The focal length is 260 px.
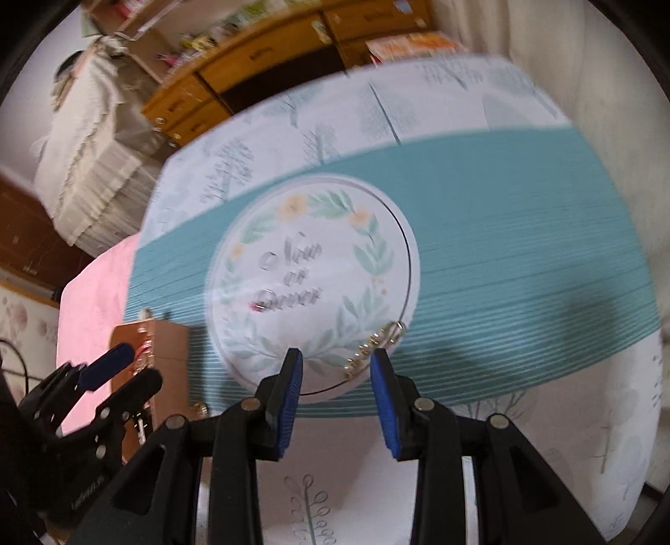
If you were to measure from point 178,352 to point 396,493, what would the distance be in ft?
0.754

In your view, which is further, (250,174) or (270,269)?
(250,174)

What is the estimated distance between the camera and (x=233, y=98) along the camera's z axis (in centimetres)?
75.2

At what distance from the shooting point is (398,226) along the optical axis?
0.190m

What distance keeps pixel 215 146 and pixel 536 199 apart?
16.81 inches

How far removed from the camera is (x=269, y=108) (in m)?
0.313

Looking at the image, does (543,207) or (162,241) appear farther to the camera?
(162,241)

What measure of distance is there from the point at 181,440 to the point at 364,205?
0.201 metres

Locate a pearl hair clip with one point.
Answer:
[373,344]

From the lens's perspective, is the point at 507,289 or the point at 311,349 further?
the point at 311,349

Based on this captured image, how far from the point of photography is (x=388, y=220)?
0.194 meters

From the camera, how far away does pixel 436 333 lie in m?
0.160

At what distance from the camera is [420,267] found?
175 millimetres

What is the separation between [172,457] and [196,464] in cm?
1.3

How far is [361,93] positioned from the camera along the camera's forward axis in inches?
10.04

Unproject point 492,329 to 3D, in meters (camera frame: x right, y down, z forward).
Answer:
(0.104, 0.027, 0.146)

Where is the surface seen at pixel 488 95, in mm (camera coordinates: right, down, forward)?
(179, -227, 195)

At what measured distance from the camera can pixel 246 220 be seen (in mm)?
248
